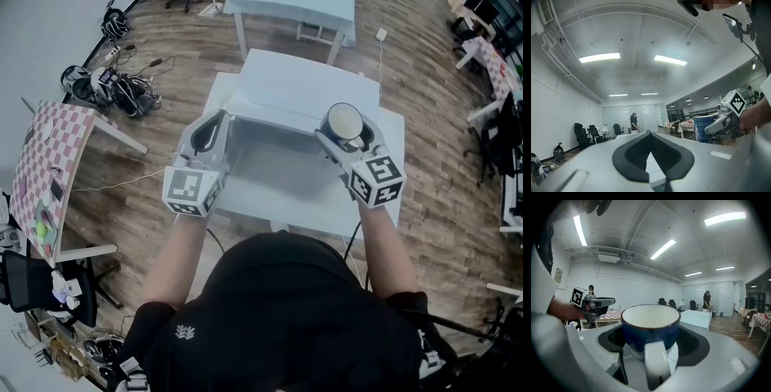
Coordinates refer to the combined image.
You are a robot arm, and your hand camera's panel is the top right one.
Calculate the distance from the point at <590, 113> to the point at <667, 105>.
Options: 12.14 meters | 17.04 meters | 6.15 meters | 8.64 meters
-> 6.15 meters
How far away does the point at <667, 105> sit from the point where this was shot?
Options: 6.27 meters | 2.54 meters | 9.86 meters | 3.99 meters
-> 6.27 meters
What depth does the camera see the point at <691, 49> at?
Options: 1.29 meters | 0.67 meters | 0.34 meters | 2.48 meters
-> 2.48 meters
